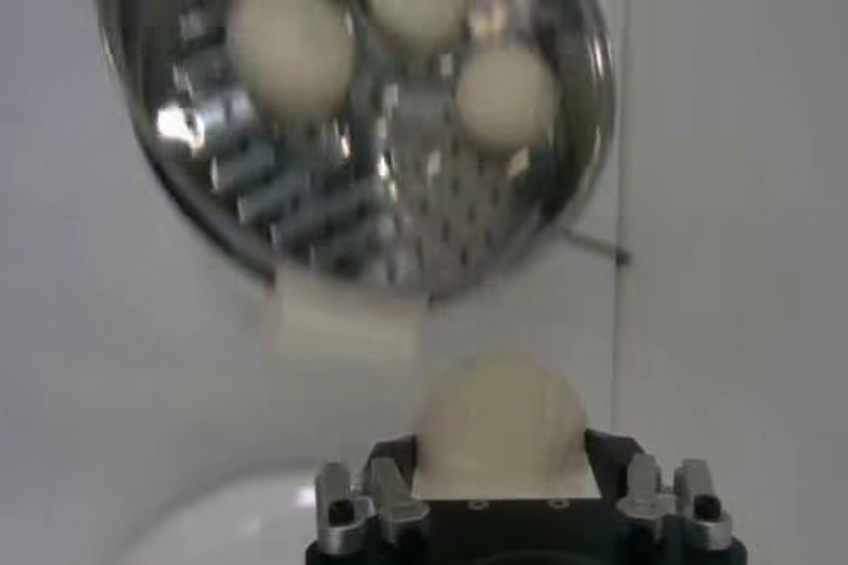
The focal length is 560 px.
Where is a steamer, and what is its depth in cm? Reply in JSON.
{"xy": [358, 154], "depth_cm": 37.7}
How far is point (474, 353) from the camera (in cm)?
54.8
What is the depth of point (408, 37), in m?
0.385
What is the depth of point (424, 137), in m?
0.394
